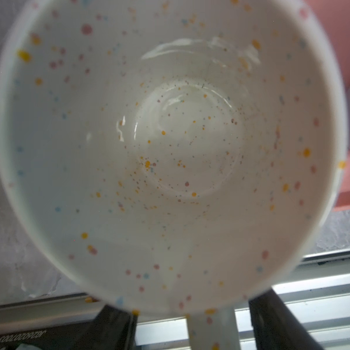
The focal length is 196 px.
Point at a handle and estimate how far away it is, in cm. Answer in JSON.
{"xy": [209, 330], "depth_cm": 6.6}
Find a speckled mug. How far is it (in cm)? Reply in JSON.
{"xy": [164, 152], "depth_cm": 13.3}
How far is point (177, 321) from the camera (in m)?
0.174
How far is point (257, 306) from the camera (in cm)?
8.0
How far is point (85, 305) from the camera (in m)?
0.177
